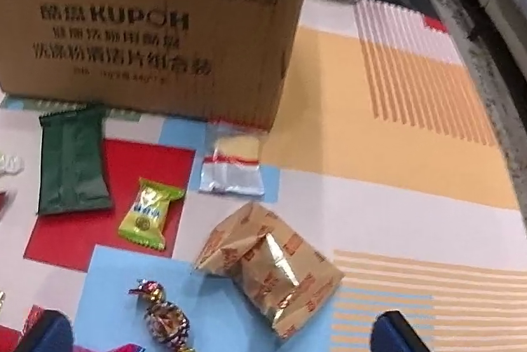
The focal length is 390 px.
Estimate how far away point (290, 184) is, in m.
0.276
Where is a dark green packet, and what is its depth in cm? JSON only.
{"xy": [73, 182], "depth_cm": 25.7}
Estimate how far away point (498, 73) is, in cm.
105.5
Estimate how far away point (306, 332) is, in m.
0.221
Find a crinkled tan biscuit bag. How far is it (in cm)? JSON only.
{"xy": [285, 277], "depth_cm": 19.6}
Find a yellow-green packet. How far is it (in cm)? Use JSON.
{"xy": [143, 222], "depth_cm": 24.2}
